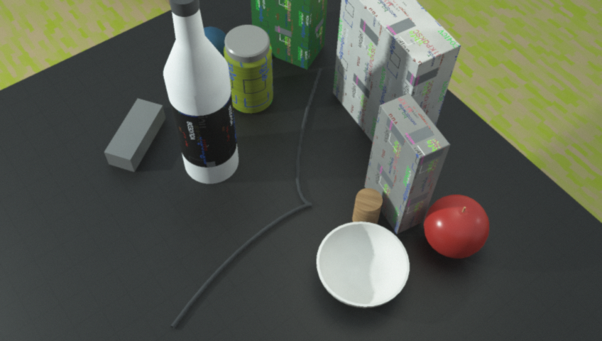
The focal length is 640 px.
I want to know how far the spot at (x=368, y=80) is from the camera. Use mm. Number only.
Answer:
857
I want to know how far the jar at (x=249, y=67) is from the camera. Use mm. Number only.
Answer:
868
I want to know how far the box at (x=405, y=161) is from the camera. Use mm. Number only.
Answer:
736
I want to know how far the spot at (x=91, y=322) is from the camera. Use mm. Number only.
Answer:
773
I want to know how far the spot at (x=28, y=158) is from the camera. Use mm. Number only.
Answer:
904
